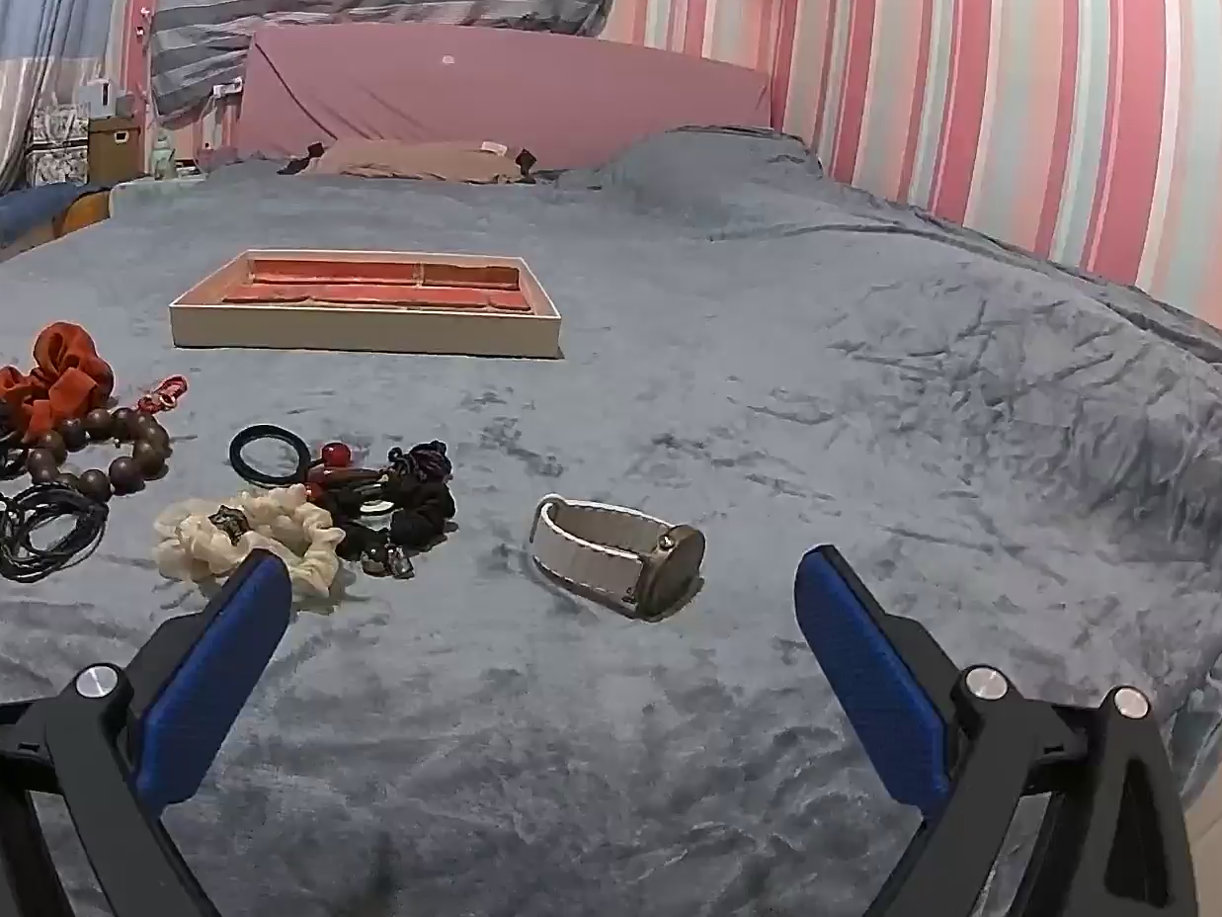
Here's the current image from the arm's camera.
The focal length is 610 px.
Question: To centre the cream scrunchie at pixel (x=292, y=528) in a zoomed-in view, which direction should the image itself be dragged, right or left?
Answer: Right.

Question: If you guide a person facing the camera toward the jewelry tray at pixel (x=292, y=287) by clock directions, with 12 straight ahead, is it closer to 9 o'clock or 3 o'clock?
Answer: 3 o'clock.

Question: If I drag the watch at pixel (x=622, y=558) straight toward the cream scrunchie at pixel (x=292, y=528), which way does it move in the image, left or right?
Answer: Left.

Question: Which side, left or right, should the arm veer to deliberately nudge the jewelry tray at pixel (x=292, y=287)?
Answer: Left.

